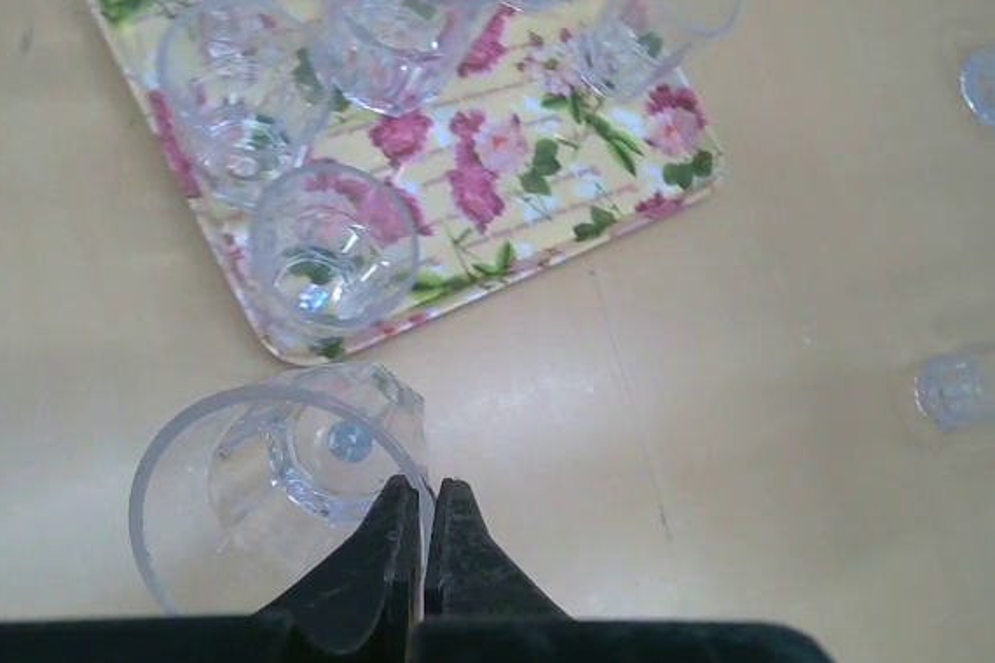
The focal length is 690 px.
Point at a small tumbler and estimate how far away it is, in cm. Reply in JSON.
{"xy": [250, 103], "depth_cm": 32.3}
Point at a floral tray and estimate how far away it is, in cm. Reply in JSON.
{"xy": [521, 170], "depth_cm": 37.0}
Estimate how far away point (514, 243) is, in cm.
36.2
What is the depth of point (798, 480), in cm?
40.5
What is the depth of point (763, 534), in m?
0.390
